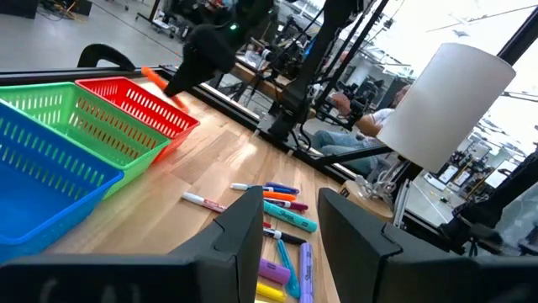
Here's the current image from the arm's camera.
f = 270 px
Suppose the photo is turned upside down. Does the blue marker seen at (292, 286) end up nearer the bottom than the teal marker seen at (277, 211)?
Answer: no
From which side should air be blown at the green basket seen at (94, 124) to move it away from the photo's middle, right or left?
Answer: right
